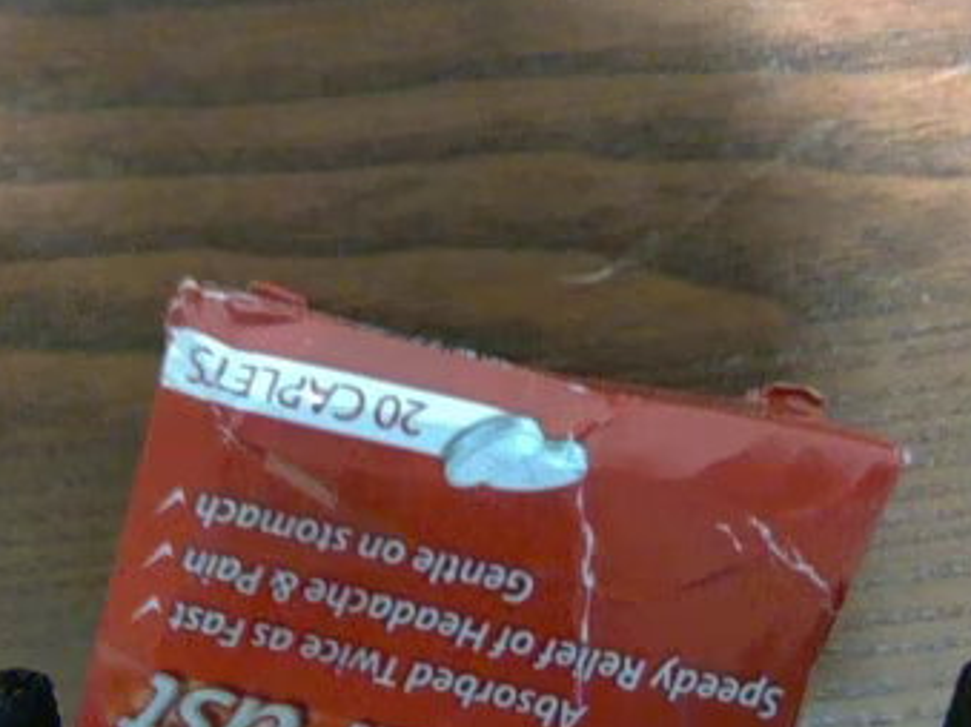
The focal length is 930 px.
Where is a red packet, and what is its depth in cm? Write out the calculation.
Position in the image: (485, 571)
Edge pixels: (113, 583), (796, 716)
Size in the image = sqrt((796 - 113)^2 + (716 - 583)^2) = 696 px
Actual size: about 6.1 cm
Distance from the camera = focal length * actual size / size in the image = 930 * 6.1 / 696 = 8.2 cm
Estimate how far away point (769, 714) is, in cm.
8.0
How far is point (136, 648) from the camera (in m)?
0.082
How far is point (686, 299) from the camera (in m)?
0.119
